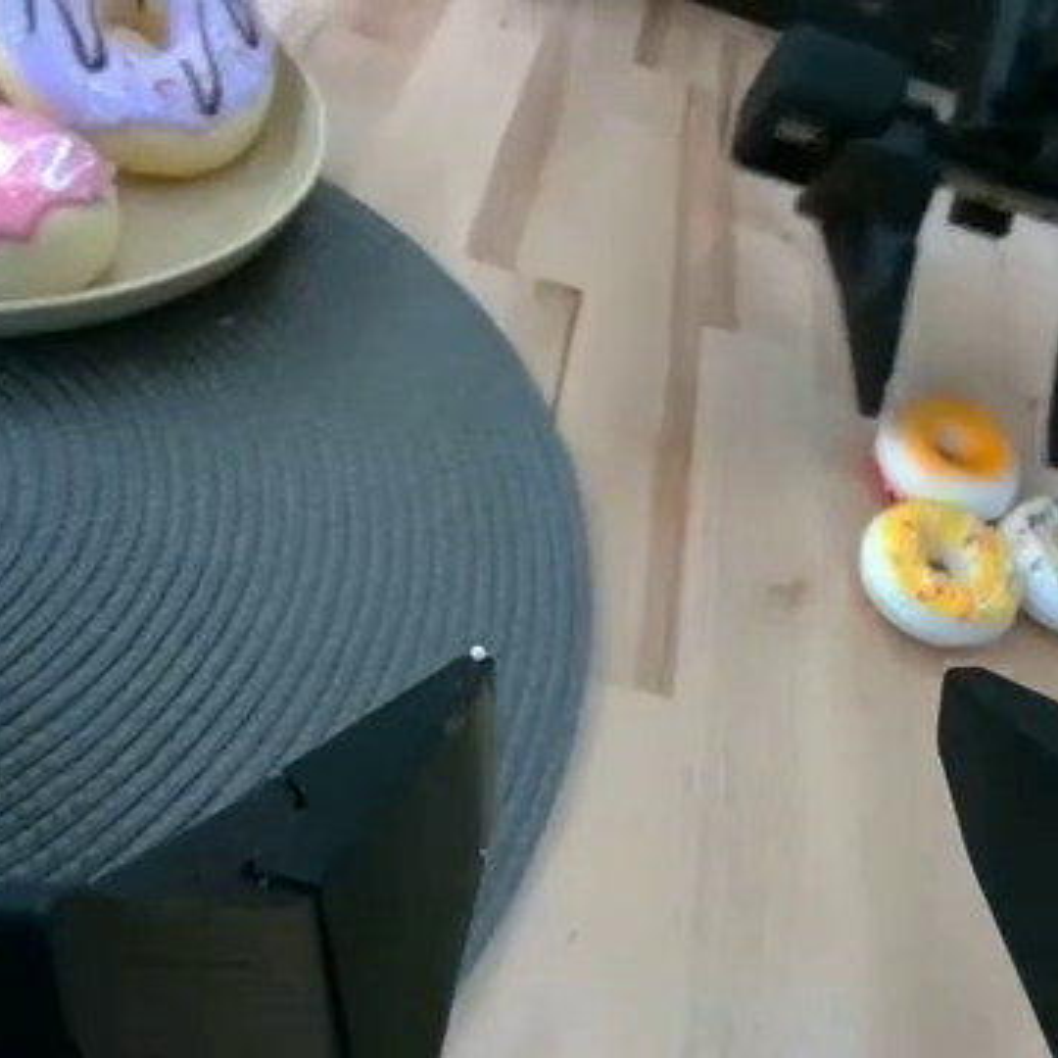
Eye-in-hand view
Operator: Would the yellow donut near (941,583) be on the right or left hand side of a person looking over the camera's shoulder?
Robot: right
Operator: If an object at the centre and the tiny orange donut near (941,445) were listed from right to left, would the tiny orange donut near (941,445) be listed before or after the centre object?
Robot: before
